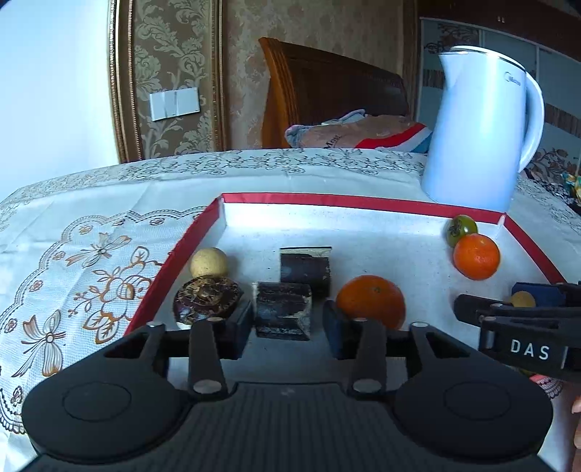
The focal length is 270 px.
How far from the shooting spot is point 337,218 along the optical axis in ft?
0.823

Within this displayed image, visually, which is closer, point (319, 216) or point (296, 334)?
point (296, 334)

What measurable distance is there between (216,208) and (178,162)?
0.286m

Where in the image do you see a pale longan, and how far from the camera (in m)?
(209, 262), 0.178 m

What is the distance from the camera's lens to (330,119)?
124.8cm

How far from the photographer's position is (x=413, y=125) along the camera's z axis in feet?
4.949

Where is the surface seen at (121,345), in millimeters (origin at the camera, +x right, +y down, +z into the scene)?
(-56, 35, 75)

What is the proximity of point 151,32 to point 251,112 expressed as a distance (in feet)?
1.855

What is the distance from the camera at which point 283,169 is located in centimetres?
41.2

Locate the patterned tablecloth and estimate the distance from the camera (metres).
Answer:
(72, 254), 0.221 metres

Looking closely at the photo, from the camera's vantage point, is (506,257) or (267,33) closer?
(506,257)

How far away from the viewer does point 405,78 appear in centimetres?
222.0

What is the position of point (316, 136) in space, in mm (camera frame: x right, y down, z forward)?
(109, -400, 979)

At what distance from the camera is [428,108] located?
288.1 cm

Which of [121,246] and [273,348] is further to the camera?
[121,246]

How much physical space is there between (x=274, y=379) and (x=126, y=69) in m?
0.838

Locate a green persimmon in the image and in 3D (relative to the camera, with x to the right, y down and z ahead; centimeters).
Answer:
(460, 228), at (16.1, -1.2, 21.5)

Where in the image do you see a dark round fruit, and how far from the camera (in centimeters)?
[204, 300], 14.9 centimeters

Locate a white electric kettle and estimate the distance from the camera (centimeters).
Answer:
[479,127], 25.8 centimeters

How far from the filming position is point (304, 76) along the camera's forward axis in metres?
1.057

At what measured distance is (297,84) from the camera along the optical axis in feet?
3.380

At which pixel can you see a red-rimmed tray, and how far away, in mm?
(174,261), 171 mm

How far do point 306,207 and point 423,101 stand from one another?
11.956 ft
